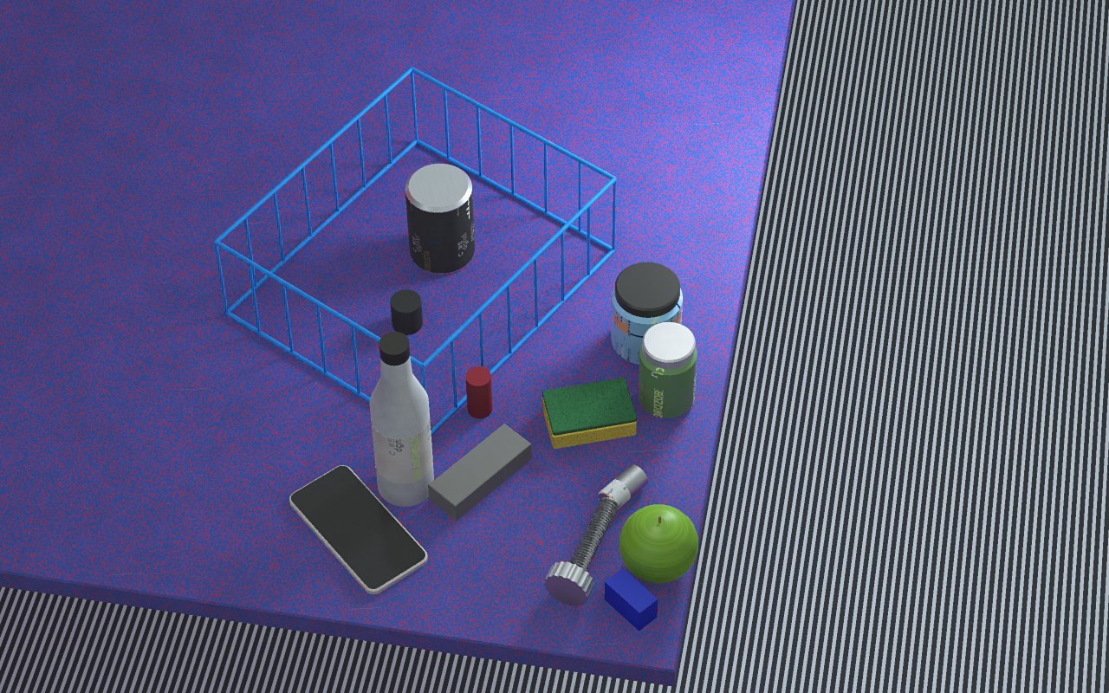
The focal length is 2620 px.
(1) From the camera, how far is the jar at (667,370), in feet?
Solution: Seen from the camera, the jar at (667,370) lies at a depth of 9.0ft.
(2) How far is the battery at (625,485) from me, looking through this camera, in feet?
Solution: From the lens, the battery at (625,485) is about 8.9ft away.
(3) Which sits in front relative to the camera, the bottle at (400,426) or pixel (732,398)?
Solution: Looking at the bottle at (400,426) and pixel (732,398), the camera sits closer to the bottle at (400,426).
(4) In the actual world, the battery at (625,485) is how far from the jar at (667,370), in feet?
Solution: A straight line from the battery at (625,485) to the jar at (667,370) would be 0.4ft long.
(5) What's the distance between the bottle at (400,426) and pixel (589,204), in feet?
Solution: The estimated distance from pixel (589,204) to the bottle at (400,426) is 1.2ft.
